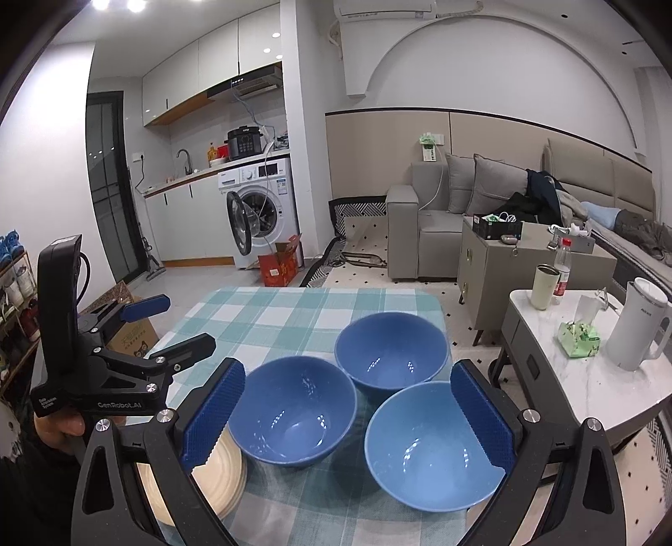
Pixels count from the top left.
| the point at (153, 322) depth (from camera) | 143 cm |
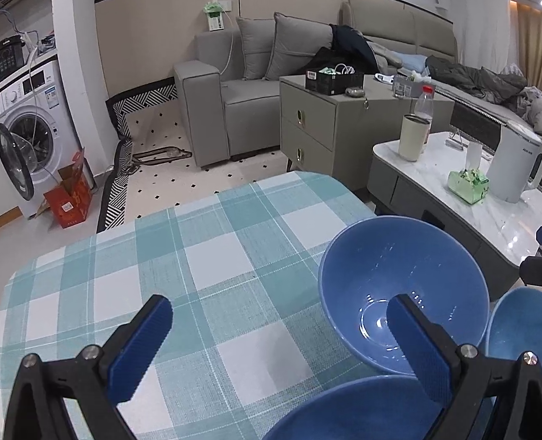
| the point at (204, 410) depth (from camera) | 19 cm |
